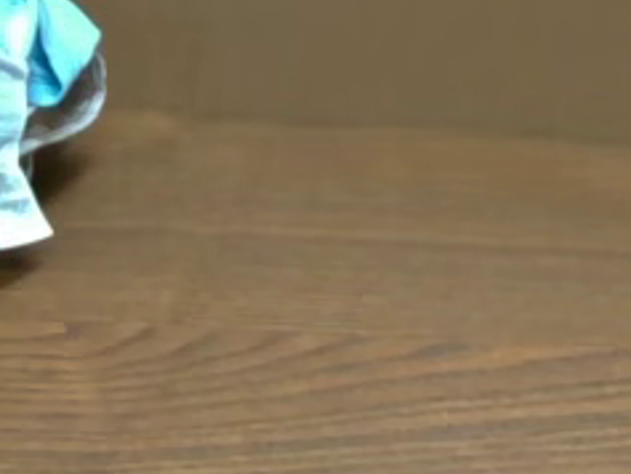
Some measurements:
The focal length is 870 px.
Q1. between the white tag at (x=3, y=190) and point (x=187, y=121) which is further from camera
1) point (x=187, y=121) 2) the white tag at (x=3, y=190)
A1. 1

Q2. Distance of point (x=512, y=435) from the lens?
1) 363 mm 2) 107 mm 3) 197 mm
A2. 1

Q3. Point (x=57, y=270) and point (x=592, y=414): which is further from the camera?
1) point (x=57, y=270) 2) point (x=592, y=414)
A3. 1

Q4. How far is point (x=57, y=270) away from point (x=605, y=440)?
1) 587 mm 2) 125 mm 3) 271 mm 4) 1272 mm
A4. 3

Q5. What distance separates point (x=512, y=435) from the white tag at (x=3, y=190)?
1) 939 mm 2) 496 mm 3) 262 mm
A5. 3

